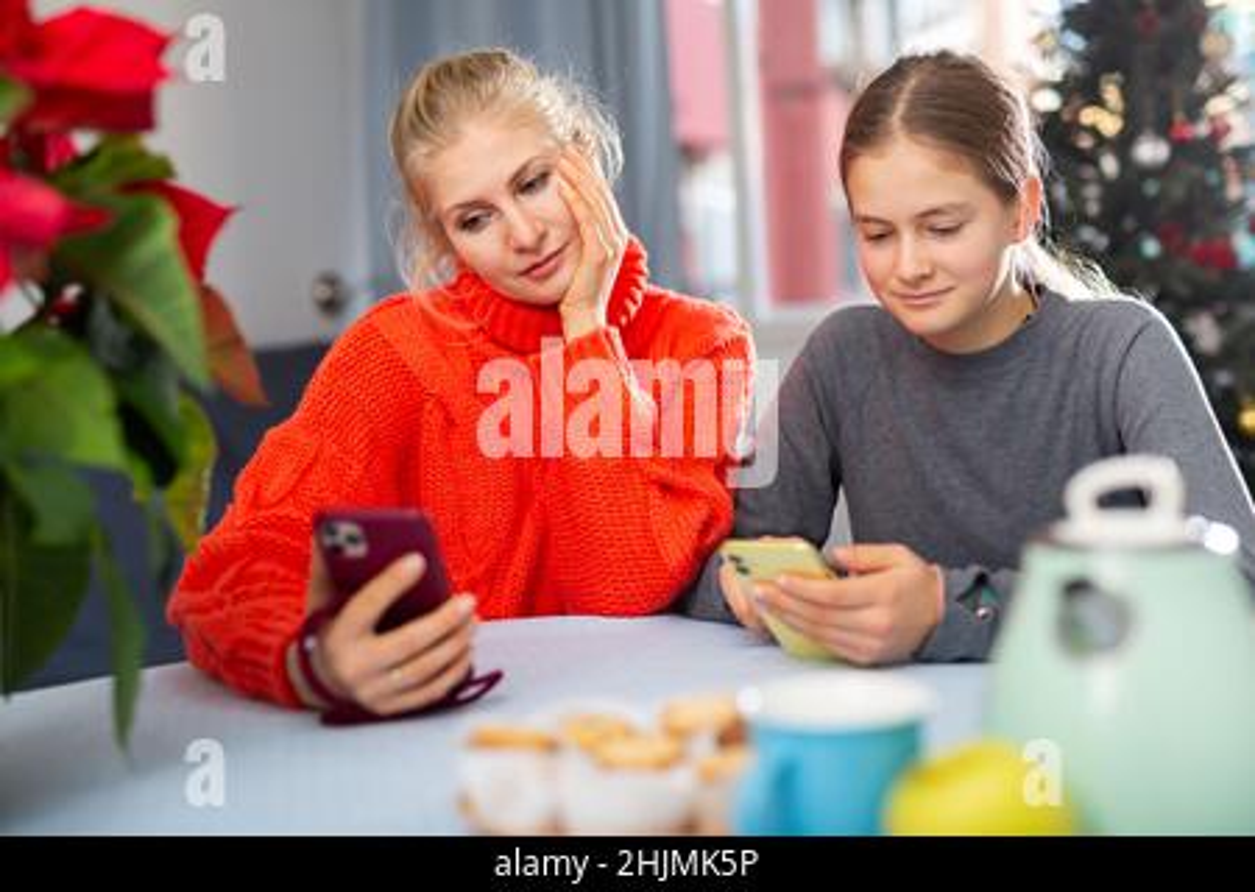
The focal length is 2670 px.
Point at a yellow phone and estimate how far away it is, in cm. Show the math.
Position in the image: (768, 572)
Endpoints: (757, 539), (818, 659)
Size in the image = sqrt((818 - 757)^2 + (659 - 539)^2) = 135 px
Real size ≈ 11.7 cm
Depth = focal length * real size / size in the image = 2670 * 11.7 / 135 = 231.4 cm
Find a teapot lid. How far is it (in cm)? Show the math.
Position in the image: (1125, 519)
Endpoints: (1052, 528), (1183, 500)
Size in the image = sqrt((1183 - 1052)^2 + (528 - 500)^2) = 134 px
Real size ≈ 8.3 cm
Depth = focal length * real size / size in the image = 2670 * 8.3 / 134 = 165.4 cm
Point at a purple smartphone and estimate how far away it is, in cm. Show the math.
Position in the image: (377, 550)
Endpoints: (319, 514), (447, 597)
Size in the image = sqrt((447 - 319)^2 + (597 - 514)^2) = 153 px
Real size ≈ 11.9 cm
Depth = focal length * real size / size in the image = 2670 * 11.9 / 153 = 207.7 cm
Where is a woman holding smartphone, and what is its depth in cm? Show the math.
Position in the image: (483, 413)
Endpoints: (322, 703), (617, 135)
Size in the image = sqrt((617 - 322)^2 + (703 - 135)^2) = 640 px
Real size ≈ 68.7 cm
Depth = focal length * real size / size in the image = 2670 * 68.7 / 640 = 286.6 cm
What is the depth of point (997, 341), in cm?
286.2
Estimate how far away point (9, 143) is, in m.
1.897
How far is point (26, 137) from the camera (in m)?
1.902
